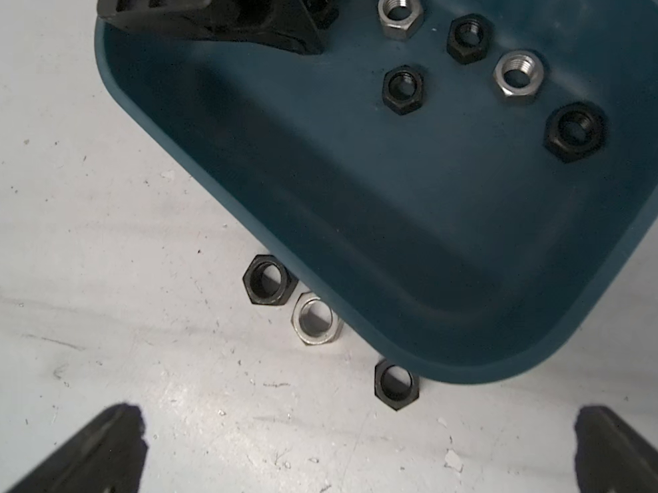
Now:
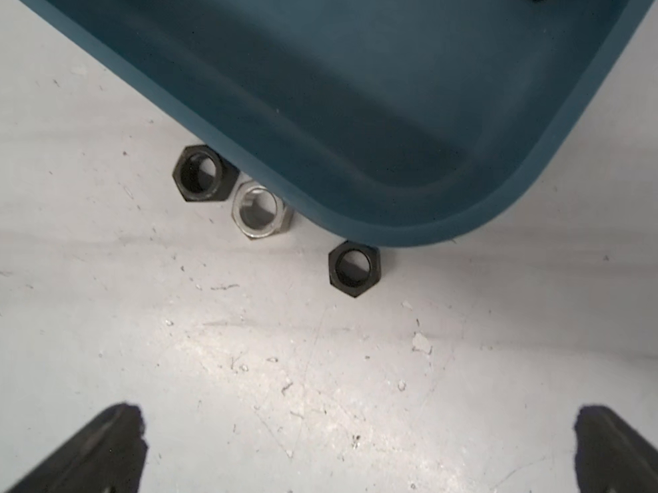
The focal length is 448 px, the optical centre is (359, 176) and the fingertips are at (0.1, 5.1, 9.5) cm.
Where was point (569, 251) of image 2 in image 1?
[593, 389]
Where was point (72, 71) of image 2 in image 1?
[162, 175]
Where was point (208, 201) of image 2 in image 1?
[271, 305]
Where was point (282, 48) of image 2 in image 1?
[345, 177]
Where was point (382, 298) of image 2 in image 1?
[419, 412]
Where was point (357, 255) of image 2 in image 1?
[399, 370]
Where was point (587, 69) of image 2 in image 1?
[621, 240]
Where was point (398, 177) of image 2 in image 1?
[440, 302]
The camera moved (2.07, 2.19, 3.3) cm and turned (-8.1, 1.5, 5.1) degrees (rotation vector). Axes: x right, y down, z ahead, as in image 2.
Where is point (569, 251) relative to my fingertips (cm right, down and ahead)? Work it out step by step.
Same point in image 1: (593, 389)
Lens distortion: small, but non-square pixels can throw off triangulation
Depth by eye ≈ 18.2 cm
Right of the camera ≈ 8.6 cm
Down from the camera ≈ 2.9 cm
Offset = (right, down, depth) − fingertips = (8.6, 2.9, 18.2) − (0.1, 5.1, 9.5) = (8.5, -2.2, 8.7) cm
Would closing now pinch that exact spot? no
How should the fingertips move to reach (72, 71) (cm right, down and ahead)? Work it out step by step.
Same point in image 1: (162, 175)
Lens distortion: small
Without the rotation = (162, 175) rotated by (8.1, -1.5, -5.1) degrees = (144, 129)
Parallax in x = 144 − 72 = 72 px
Pixels from centre = 144 − 359 = -215 px
Depth = (focal length × move right − pixels from centre × move ahead) ÷ parallax = (448 × 2.07 − (-215) × 3.3) ÷ 72 = (927.36 − (-709.5)) ÷ 72 = 1636.86 ÷ 72 = 22.7 cm
Right of the camera ≈ -14.5 cm
Down from the camera ≈ -5.0 cm
Offset = (right, down, depth) − fingertips = (-14.5, -5.0, 22.7) − (0.1, 5.1, 9.5) = (-14.6, -10.1, 13.2) cm
Would closing now pinch that exact spot? no
